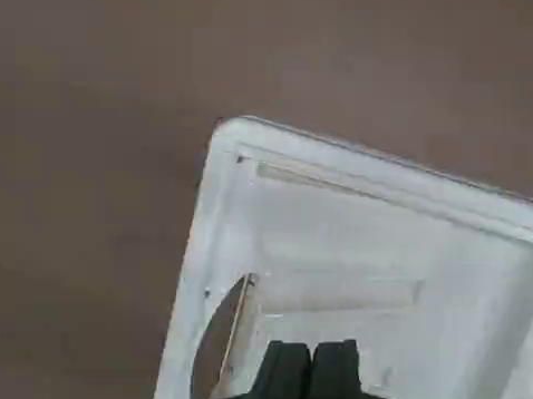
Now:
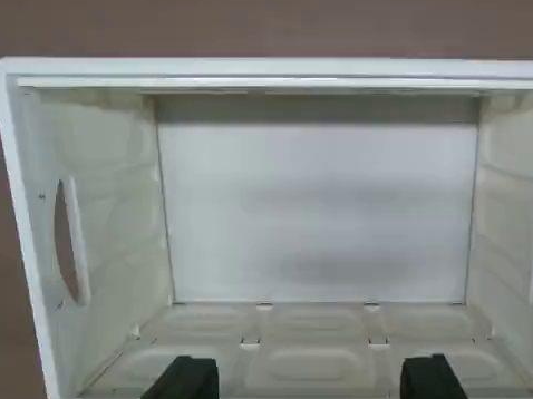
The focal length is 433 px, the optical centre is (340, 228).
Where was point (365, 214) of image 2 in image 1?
[497, 343]
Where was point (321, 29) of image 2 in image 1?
[512, 127]
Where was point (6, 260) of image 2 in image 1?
[62, 271]
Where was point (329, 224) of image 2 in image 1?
[455, 343]
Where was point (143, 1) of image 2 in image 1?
[327, 35]
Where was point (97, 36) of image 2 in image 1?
[260, 57]
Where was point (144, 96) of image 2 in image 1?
hidden
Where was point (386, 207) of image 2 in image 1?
[523, 343]
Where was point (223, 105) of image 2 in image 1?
hidden
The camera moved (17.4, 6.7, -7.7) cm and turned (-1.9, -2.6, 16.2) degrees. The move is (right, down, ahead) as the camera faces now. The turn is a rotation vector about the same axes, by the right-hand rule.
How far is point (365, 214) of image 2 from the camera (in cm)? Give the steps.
Match in image 1: (497, 343)
Lens distortion: small
Without the rotation = (497, 343) rotated by (1.9, 2.6, -16.2) degrees = (543, 278)
Disparity in x = 543 - 365 = 178 px
Pixels from centre = 543 - 340 = 203 px
Depth = (focal length × move right - pixels from centre × move ahead) / disparity = (433 × 17.4 - 203 × (-7.7)) / 178 = (7534.2 - (-1563.1)) / 178 = 9097.3 / 178 = 51.1 cm
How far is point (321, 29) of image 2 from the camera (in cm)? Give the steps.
Match in image 1: (512, 127)
Lens distortion: small
Without the rotation = (512, 127) rotated by (1.9, 2.6, -16.2) degrees = (498, 62)
Disparity in x = 498 - 321 = 177 px
Pixels from centre = 498 - 340 = 158 px
Depth = (focal length × move right - pixels from centre × move ahead) / disparity = (433 × 17.4 - 158 × (-7.7)) / 177 = (7534.2 - (-1216.6)) / 177 = 8750.8 / 177 = 49.4 cm
